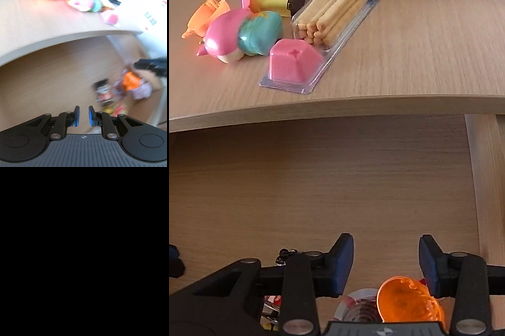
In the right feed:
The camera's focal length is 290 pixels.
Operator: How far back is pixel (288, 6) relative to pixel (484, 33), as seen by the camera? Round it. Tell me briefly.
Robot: 0.03 m farther.
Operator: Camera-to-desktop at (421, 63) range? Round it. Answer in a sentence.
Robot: It's about 0.20 m away.
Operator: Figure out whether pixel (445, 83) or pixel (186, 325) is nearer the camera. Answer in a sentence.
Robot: Pixel (186, 325) is the nearer one.
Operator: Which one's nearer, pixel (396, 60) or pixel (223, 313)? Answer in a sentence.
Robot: The closer one is pixel (223, 313).
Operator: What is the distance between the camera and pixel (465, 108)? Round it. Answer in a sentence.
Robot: I'd say 0.18 m.
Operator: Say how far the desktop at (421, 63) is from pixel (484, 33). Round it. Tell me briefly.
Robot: Around 0.06 m.
